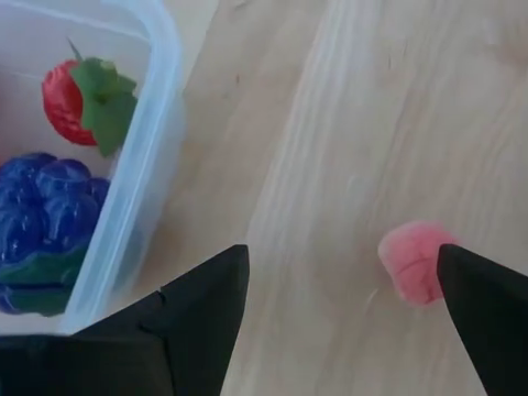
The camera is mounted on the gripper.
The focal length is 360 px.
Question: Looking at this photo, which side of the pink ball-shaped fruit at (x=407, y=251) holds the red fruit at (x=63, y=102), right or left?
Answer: Left

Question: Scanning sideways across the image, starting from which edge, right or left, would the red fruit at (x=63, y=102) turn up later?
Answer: Right

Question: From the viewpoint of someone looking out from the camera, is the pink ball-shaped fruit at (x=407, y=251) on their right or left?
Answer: Right

